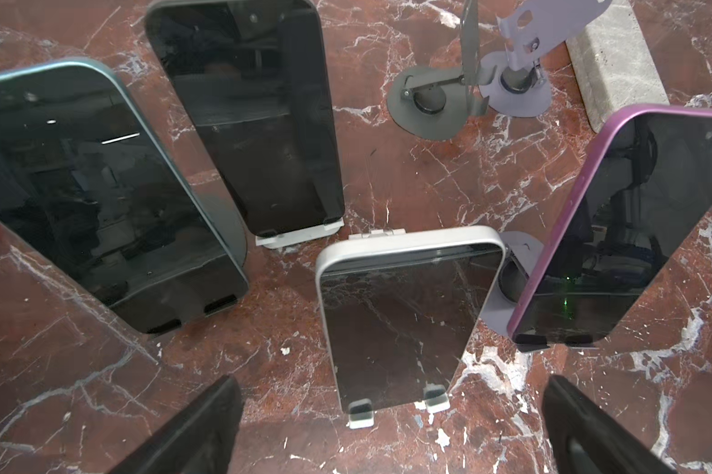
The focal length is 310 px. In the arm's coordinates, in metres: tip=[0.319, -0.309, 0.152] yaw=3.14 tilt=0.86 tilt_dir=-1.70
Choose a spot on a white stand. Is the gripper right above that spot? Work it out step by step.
White stand: at (362, 414)
Where the gripper would land: (372, 376)
Gap right in the picture ≈ -0.002 m
Gap up in the picture ≈ -0.024 m
Picture right, in the arm's axes = (cos(yaw), sin(yaw)) = (cos(3.14), sin(3.14)) = (-1.000, 0.002)
Picture up, in the arm's axes = (-sin(yaw), cos(yaw)) = (-0.002, -1.000)
Move = gap right × picture right + gap up × picture up = -0.002 × (-1.000, 0.002) + (-0.024) × (-0.002, -1.000) = (0.002, 0.024) m
Goal = tip + move = (0.319, -0.309) + (0.002, 0.024) = (0.321, -0.285) m
Length of the move = √(0.002² + 0.024²) = 0.024 m
Lined up (within 0.02 m)? 0.024 ≥ 0.02, so no
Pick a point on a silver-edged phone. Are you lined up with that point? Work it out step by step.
Silver-edged phone: at (405, 317)
Where the gripper would land: (372, 376)
Gap right in the picture ≈ 0.010 m
Gap up in the picture ≈ 0.024 m
Picture right, in the arm's axes = (cos(yaw), sin(yaw)) = (cos(3.14), sin(3.14)) = (-1.000, 0.002)
Picture up, in the arm's axes = (-sin(yaw), cos(yaw)) = (-0.002, -1.000)
Move = gap right × picture right + gap up × picture up = 0.010 × (-1.000, 0.002) + 0.024 × (-0.002, -1.000) = (-0.010, -0.024) m
Goal = tip + move = (0.319, -0.309) + (-0.010, -0.024) = (0.309, -0.333) m
Length of the move = √((-0.010)² + (-0.024)²) = 0.026 m
Lined up (within 0.02 m)? 0.026 ≥ 0.02, so no
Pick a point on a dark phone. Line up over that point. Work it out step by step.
Dark phone: at (249, 109)
Where the gripper would land: (372, 376)
Gap right in the picture ≈ -0.069 m
Gap up in the picture ≈ 0.120 m
Picture right, in the arm's axes = (cos(yaw), sin(yaw)) = (cos(3.14), sin(3.14)) = (-1.000, 0.002)
Picture up, in the arm's axes = (-sin(yaw), cos(yaw)) = (-0.002, -1.000)
Move = gap right × picture right + gap up × picture up = -0.069 × (-1.000, 0.002) + 0.120 × (-0.002, -1.000) = (0.069, -0.120) m
Goal = tip + move = (0.319, -0.309) + (0.069, -0.120) = (0.388, -0.429) m
Length of the move = √(0.069² + (-0.120)²) = 0.138 m
Lined up to begin with (within 0.02 m)? 0.138 ≥ 0.02, so no
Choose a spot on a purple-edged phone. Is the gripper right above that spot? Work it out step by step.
Purple-edged phone: at (636, 228)
Where the gripper would land: (372, 376)
Gap right in the picture ≈ 0.124 m
Gap up in the picture ≈ 0.063 m
Picture right, in the arm's axes = (cos(yaw), sin(yaw)) = (cos(3.14), sin(3.14)) = (-1.000, 0.002)
Picture up, in the arm's axes = (-sin(yaw), cos(yaw)) = (-0.002, -1.000)
Move = gap right × picture right + gap up × picture up = 0.124 × (-1.000, 0.002) + 0.063 × (-0.002, -1.000) = (-0.124, -0.063) m
Goal = tip + move = (0.319, -0.309) + (-0.124, -0.063) = (0.195, -0.372) m
Length of the move = √((-0.124)² + (-0.063)²) = 0.139 m
Lined up (within 0.02 m)? 0.139 ≥ 0.02, so no
